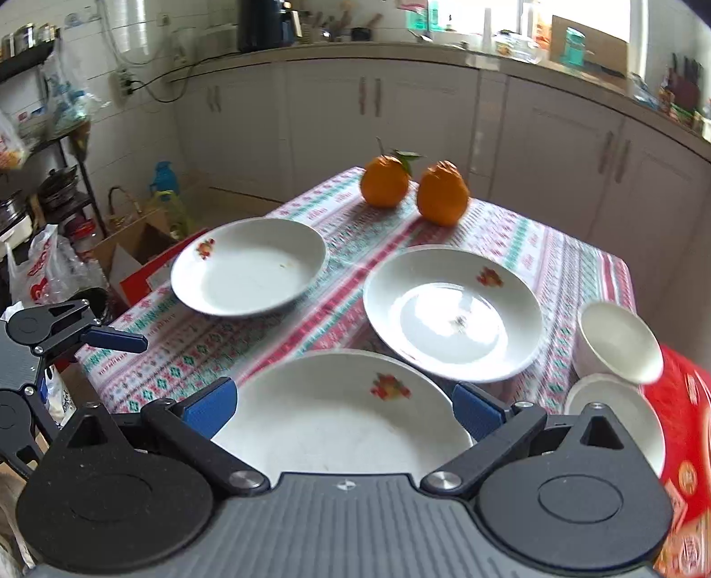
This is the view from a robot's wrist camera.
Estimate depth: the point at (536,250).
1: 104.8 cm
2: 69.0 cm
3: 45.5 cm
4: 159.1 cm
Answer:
3
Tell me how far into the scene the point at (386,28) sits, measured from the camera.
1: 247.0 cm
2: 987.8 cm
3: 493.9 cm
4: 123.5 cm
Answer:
4
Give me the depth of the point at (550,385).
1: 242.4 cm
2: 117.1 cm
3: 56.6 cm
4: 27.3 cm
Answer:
4
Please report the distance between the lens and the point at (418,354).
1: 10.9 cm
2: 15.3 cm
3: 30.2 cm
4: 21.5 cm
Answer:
3
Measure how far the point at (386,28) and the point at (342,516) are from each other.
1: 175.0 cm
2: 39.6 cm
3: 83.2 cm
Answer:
1
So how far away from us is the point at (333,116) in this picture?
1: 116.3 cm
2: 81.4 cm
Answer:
1
